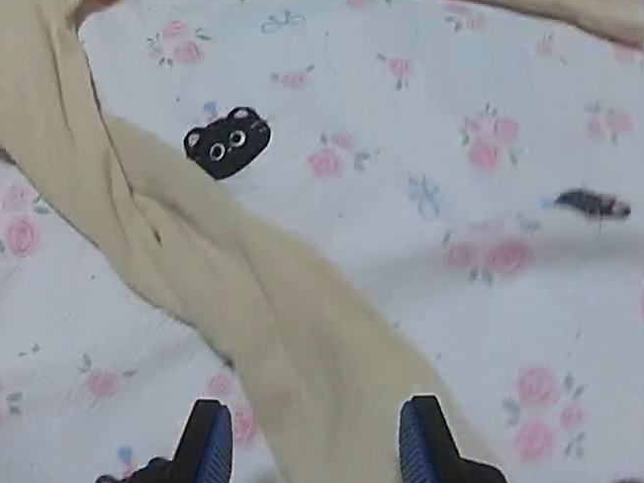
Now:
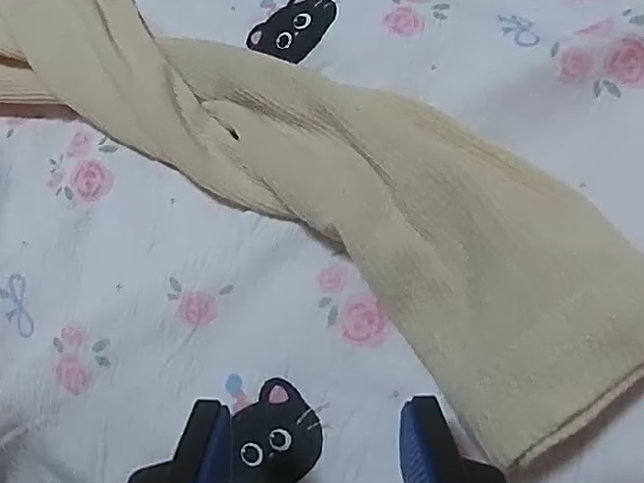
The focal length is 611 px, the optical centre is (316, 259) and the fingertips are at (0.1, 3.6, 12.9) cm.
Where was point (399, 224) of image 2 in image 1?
[282, 359]
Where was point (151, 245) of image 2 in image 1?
[68, 315]
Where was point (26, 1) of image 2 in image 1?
out of view
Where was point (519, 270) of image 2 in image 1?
[369, 429]
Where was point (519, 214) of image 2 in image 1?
[380, 380]
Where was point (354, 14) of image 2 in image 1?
[284, 144]
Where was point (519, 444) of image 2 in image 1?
out of view
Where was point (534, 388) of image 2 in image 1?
out of view
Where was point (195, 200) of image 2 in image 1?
[112, 283]
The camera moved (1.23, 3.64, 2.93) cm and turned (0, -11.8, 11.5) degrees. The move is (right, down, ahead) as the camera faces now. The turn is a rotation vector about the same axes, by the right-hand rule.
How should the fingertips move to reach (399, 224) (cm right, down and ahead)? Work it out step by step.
Same point in image 1: (282, 359)
Lens distortion: small
Corrected for the turn = (282, 359) rotated by (0, 11.8, -11.5) degrees = (429, 352)
Parallax in y = 352 - 224 = 128 px
Pixels from centre = 352 - 259 = 93 px
Depth = (focal length × move down - pixels from centre × move ahead) / parallax = (611 × 3.64 - 93 × 2.93) / 128 = (2224.04 - 272.49) / 128 = 1951.55 / 128 = 15.2 cm
Right of the camera = (x - centre x) × depth / focal length = (399 - 316) × 15.2 / 611 = 2.1 cm
Down from the camera = (y - centre y) × depth / focal length = (224 - 259) × 15.2 / 611 = -0.9 cm
Offset = (right, down, depth) - fingertips = (2.1, -0.9, 15.2) - (0.1, 3.6, 12.9) = (2.0, -4.5, 2.3) cm
If I closed now, would that point be between the fingertips? no
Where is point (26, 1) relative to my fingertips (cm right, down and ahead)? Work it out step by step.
Same point in image 1: out of view, so can't triangulate
Depth by eye ≈ 23.8 cm
Right of the camera ≈ -13.2 cm
Down from the camera ≈ -11.8 cm
Offset = (right, down, depth) - fingertips = (-13.2, -11.8, 23.8) - (0.1, 3.6, 12.9) = (-13.3, -15.4, 10.9) cm
If I closed now, would that point be between the fingertips? no
